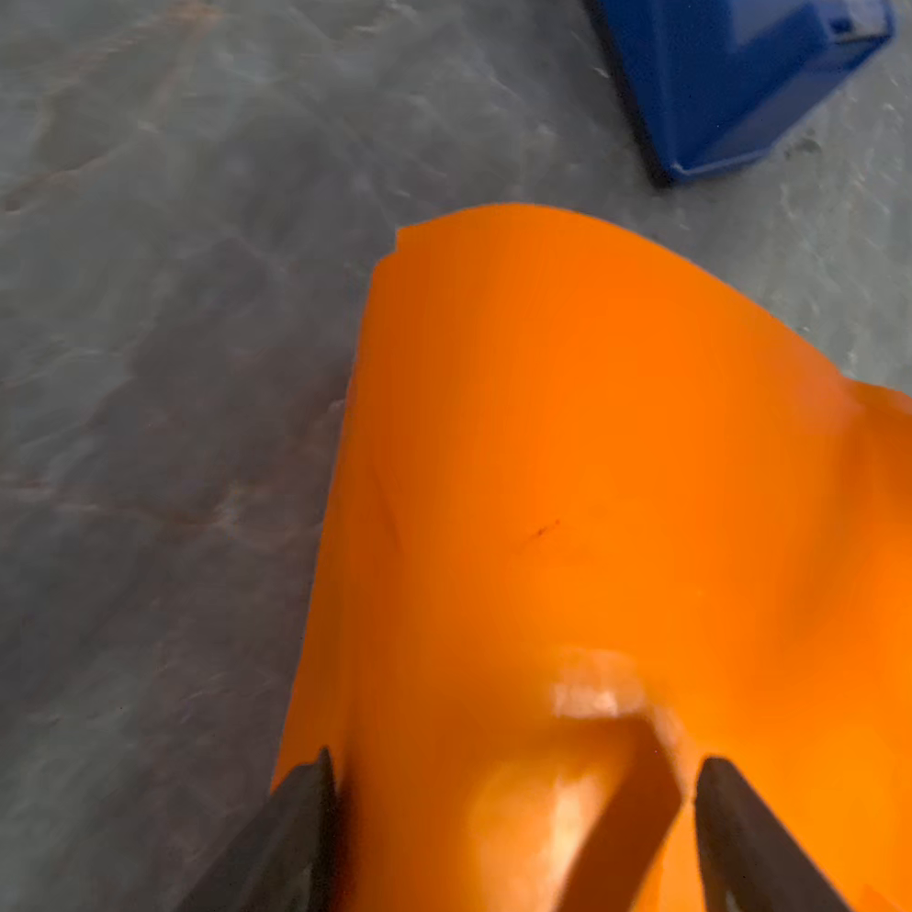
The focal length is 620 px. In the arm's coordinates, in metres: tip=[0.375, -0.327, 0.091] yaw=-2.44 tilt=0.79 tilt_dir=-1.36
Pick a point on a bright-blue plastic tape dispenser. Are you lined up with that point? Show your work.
Bright-blue plastic tape dispenser: at (726, 31)
Where the gripper would land, going straight down: (496, 808)
Gap right in the picture ≈ 0.090 m
Gap up in the picture ≈ 0.187 m
Picture right, in the arm's axes = (cos(yaw), sin(yaw)) = (cos(-2.44), sin(-2.44)) = (-0.764, -0.645)
Picture up, in the arm's axes = (-sin(yaw), cos(yaw)) = (0.645, -0.764)
Move = gap right · picture right + gap up · picture up = 0.090 · (-0.764, -0.645) + 0.187 · (0.645, -0.764) = (0.052, -0.201) m
Target = tip + move = (0.375, -0.327) + (0.052, -0.201) = (0.427, -0.528) m
Distance to move = √(0.052² + (-0.201)²) = 0.208 m
Lined up (within 0.02 m)? 0.208 ≥ 0.02, so no
